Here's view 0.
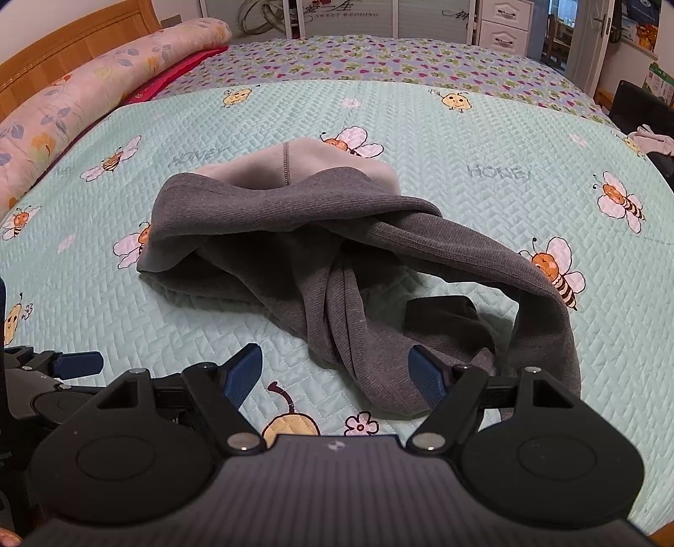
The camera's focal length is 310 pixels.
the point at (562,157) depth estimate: 503 millimetres
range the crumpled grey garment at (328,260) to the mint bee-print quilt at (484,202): 275 millimetres
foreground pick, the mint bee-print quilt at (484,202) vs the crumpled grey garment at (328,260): the crumpled grey garment
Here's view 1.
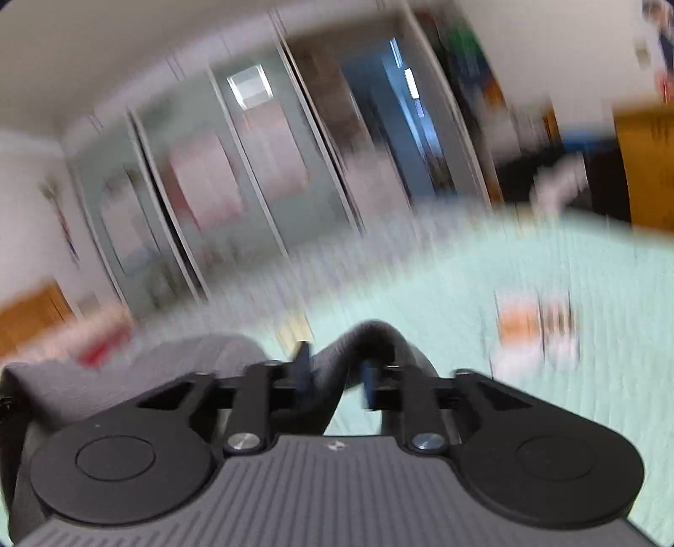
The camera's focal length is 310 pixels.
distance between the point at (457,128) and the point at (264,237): 1689 millimetres
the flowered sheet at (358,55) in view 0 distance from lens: 911 millimetres
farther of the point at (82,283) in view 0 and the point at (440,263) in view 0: the point at (82,283) in view 0
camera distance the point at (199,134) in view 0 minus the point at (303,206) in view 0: 366 millimetres
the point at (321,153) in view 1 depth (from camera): 2128 millimetres
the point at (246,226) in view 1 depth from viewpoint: 2185 millimetres
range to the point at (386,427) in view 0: 258 millimetres
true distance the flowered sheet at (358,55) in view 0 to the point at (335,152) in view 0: 882 millimetres
